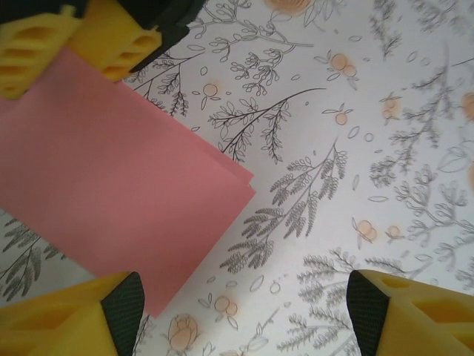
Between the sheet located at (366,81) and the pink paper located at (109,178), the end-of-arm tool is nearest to the pink paper.
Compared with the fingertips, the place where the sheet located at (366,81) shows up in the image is higher.
